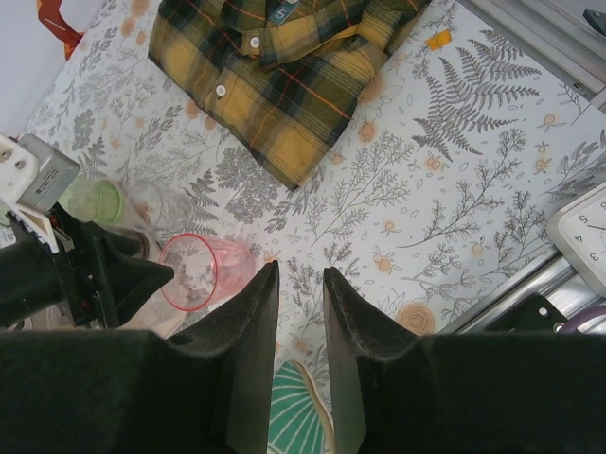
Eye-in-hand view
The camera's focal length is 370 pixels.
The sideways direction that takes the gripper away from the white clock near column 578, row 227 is left.
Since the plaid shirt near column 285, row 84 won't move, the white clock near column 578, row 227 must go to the left in the image to meet it.
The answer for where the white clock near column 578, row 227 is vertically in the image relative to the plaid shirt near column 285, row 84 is down.
